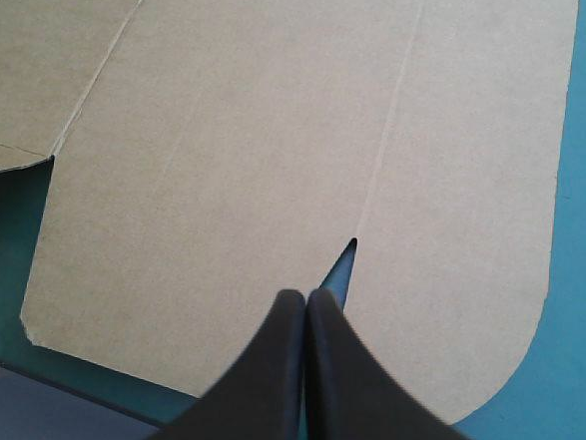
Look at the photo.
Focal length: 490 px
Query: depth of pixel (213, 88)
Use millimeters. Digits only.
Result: 312
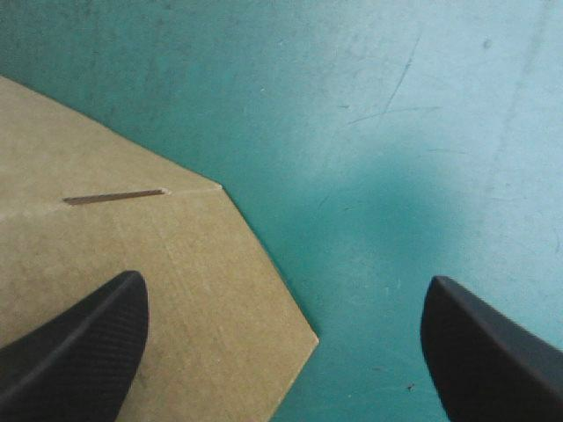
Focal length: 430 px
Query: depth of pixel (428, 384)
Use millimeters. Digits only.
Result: 233
